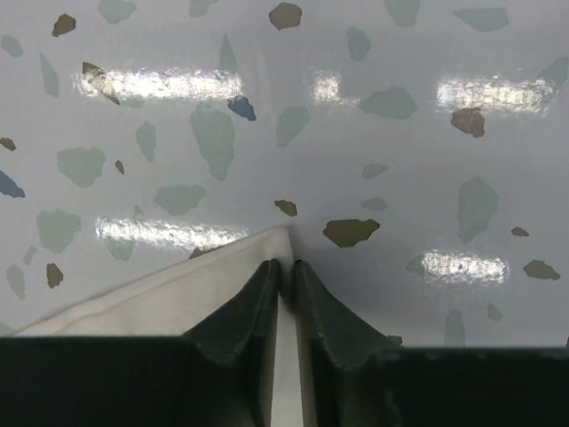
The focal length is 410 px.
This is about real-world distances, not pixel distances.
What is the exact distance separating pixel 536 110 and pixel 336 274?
0.273 feet

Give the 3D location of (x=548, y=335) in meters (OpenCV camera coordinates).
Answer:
(0.093, 0.043, 0.139)

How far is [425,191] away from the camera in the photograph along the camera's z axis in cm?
13.4

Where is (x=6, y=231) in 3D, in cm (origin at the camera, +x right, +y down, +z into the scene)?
(-12.2, 0.8, 17.7)

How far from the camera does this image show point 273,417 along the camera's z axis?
0.175 metres

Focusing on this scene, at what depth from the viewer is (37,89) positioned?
0.154 m

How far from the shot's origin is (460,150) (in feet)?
0.421

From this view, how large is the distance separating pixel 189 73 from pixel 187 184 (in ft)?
0.128

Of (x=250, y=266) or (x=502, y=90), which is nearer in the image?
(x=502, y=90)

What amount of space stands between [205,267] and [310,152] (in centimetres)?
6.2

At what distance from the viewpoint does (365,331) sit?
83mm

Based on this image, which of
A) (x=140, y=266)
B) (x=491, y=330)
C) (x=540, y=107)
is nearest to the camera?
(x=540, y=107)

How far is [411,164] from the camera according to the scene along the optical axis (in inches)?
5.23

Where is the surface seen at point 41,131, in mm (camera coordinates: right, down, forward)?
(-95, -32, 159)

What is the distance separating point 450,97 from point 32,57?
0.148 m

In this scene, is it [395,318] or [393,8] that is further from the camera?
[395,318]

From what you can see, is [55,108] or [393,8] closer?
[393,8]

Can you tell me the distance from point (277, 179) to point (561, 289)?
103 mm

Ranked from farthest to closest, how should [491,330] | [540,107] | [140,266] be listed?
[140,266] → [491,330] → [540,107]

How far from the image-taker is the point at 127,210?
0.527ft

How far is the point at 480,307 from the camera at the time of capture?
0.142 meters

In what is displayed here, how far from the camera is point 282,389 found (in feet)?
0.556

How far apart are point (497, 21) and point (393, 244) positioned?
2.95 inches
